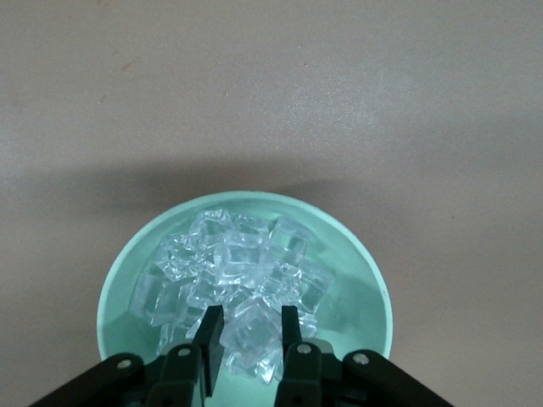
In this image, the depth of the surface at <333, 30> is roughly 17.8 cm.
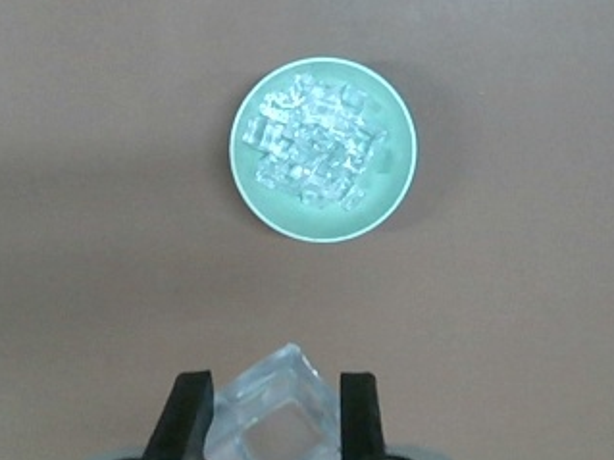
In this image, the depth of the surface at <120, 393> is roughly 63.9 cm.
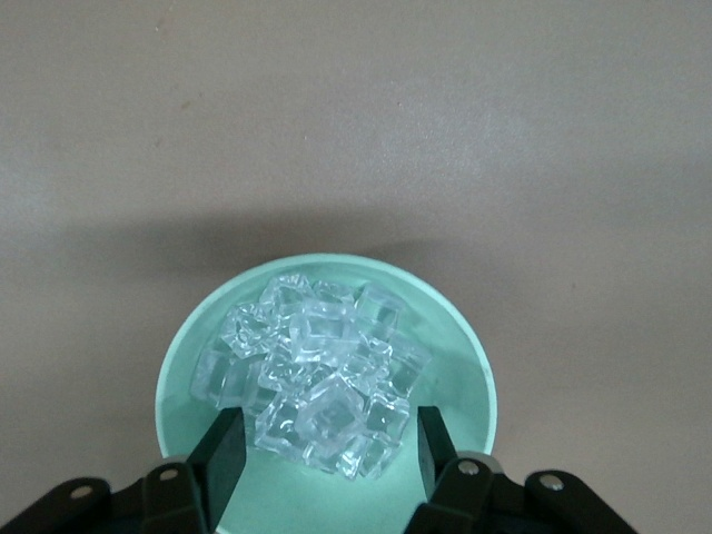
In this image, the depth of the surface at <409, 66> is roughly 19.8 cm.
